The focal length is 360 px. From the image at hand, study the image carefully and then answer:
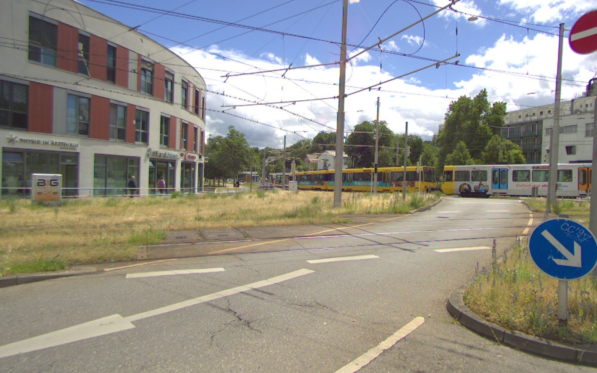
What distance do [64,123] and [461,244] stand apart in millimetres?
25086

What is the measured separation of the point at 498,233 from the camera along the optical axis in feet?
33.3

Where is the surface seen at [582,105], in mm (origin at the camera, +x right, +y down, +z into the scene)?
(55739, -15364, 70797)

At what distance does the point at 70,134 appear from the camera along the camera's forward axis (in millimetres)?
24030

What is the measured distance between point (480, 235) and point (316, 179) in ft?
170

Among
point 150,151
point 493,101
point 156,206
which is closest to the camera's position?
point 156,206

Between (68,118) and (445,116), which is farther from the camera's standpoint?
(445,116)

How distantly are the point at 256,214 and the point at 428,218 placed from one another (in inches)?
246

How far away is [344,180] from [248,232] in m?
45.3

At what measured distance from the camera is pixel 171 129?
111ft

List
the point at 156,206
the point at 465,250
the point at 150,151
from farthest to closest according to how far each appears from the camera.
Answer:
the point at 150,151, the point at 156,206, the point at 465,250

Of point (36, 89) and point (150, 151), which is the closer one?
point (36, 89)

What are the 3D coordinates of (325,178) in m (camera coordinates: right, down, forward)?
(4.40, -1.27, 58.59)

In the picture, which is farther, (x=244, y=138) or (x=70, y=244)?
(x=244, y=138)

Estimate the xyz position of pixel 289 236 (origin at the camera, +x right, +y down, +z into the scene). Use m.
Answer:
(-0.21, 1.20, 9.21)

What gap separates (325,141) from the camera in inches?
1639

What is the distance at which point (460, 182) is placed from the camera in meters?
39.9

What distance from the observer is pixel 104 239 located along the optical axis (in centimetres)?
827

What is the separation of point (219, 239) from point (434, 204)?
14519 mm

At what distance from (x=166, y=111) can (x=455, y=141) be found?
170 ft

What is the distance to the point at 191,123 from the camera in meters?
38.8

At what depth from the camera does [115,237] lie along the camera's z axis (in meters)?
8.48

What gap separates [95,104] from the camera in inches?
1007
